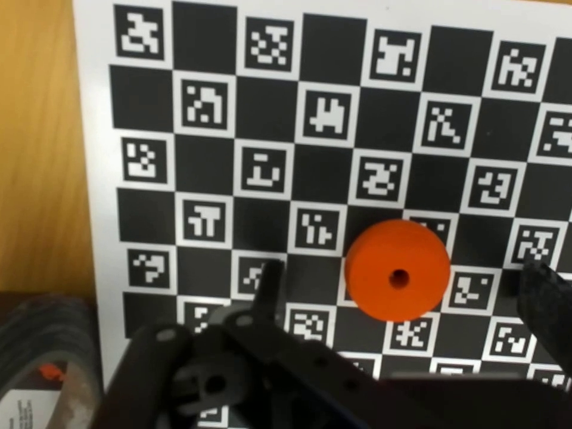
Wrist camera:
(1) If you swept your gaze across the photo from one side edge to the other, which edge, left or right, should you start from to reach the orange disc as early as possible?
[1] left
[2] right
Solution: [2] right
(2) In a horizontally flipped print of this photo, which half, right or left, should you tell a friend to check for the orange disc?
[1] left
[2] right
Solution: [1] left
